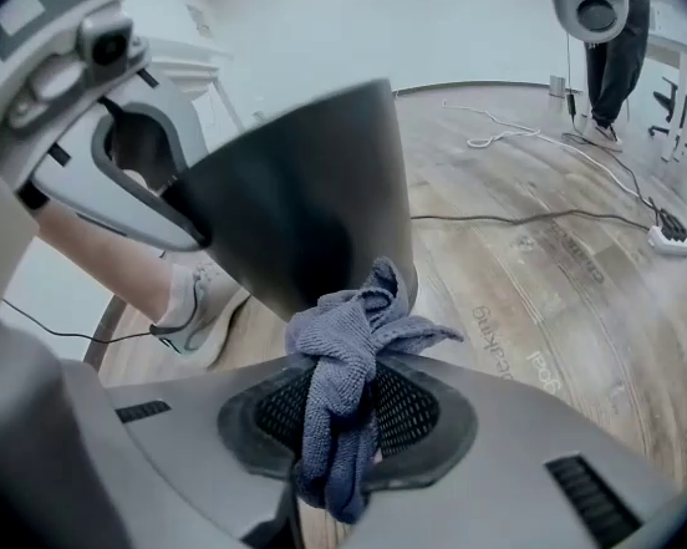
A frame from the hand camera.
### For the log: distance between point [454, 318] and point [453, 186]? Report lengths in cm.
34.1 cm.

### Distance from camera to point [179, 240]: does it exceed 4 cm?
Yep.

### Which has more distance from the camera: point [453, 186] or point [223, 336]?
Point [453, 186].

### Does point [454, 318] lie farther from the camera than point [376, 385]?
Yep.

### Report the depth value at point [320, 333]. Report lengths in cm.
8.9 cm.

